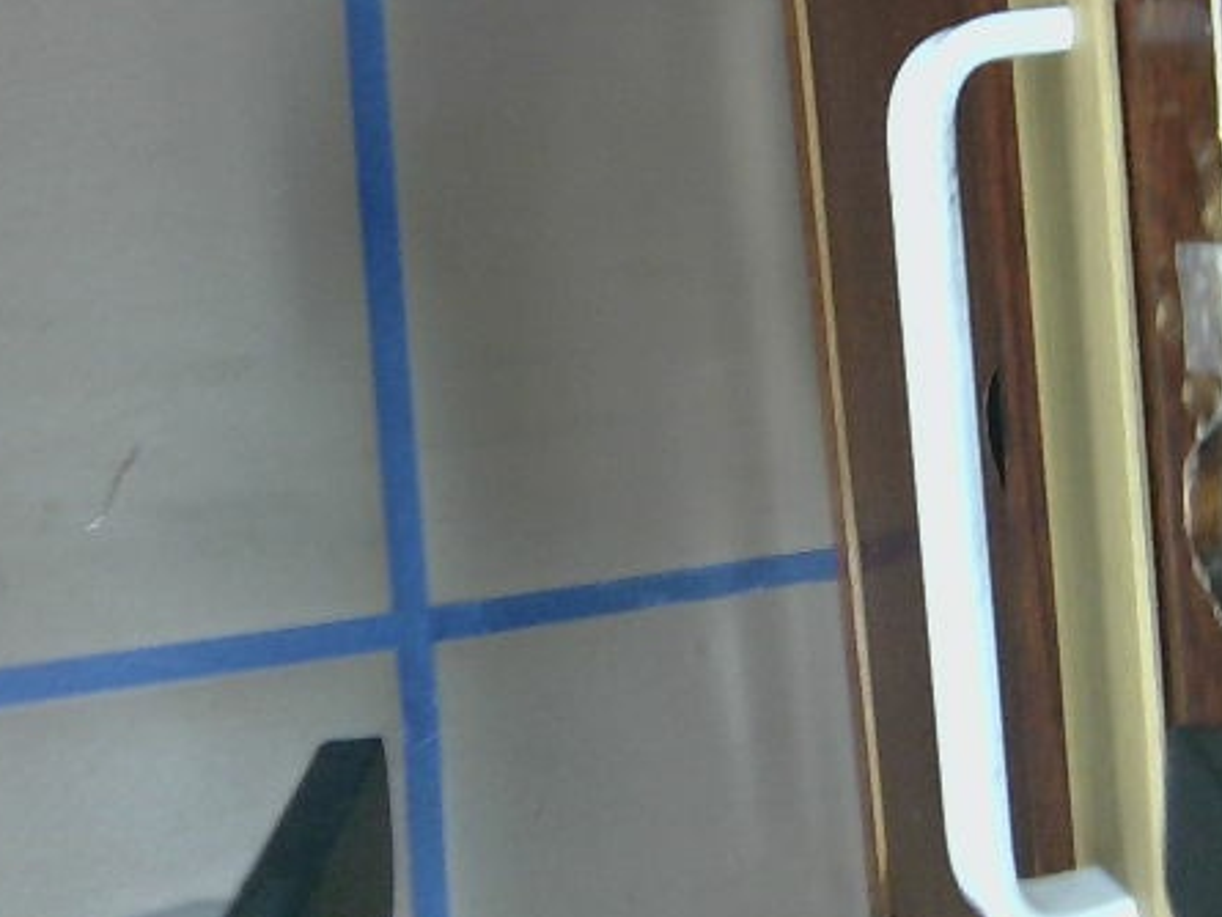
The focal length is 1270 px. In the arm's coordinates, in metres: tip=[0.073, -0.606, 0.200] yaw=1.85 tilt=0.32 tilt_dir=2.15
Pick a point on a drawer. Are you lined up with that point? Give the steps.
Drawer: pixel (841, 190)
Going straight down, the gripper lands at: (499, 496)
Gap right in the picture ≈ 0.092 m
Gap up in the picture ≈ 0.084 m
Picture right, in the arm's axes = (cos(yaw), sin(yaw)) = (cos(1.85), sin(1.85)) = (-0.276, 0.961)
Picture up, in the arm's axes = (-sin(yaw), cos(yaw)) = (-0.961, -0.276)
Move = gap right × picture right + gap up × picture up = 0.092 × (-0.276, 0.961) + 0.084 × (-0.961, -0.276) = (-0.106, 0.065) m
Target = tip + move = (0.073, -0.606) + (-0.106, 0.065) = (-0.033, -0.541) m
Length of the move = √((-0.106)² + 0.065²) = 0.124 m
Lined up (within 0.02 m)? 0.124 ≥ 0.02, so no
